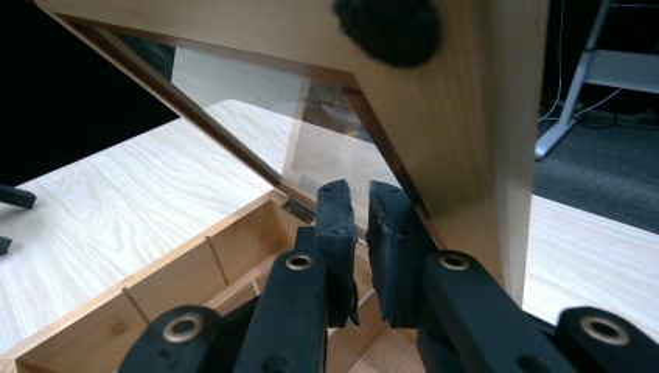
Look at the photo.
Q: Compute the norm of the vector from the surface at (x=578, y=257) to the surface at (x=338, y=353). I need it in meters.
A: 0.256
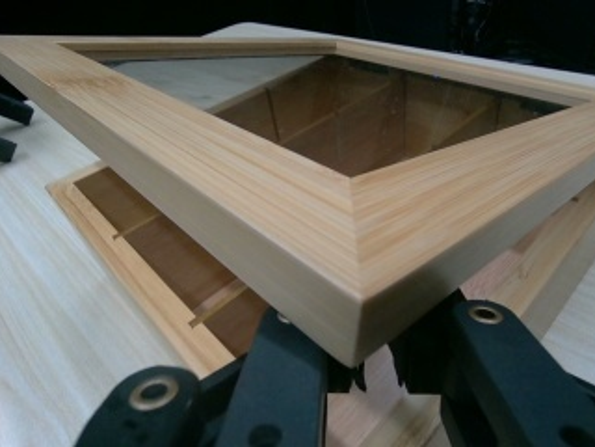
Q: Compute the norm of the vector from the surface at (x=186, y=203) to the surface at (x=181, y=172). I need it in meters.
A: 0.007
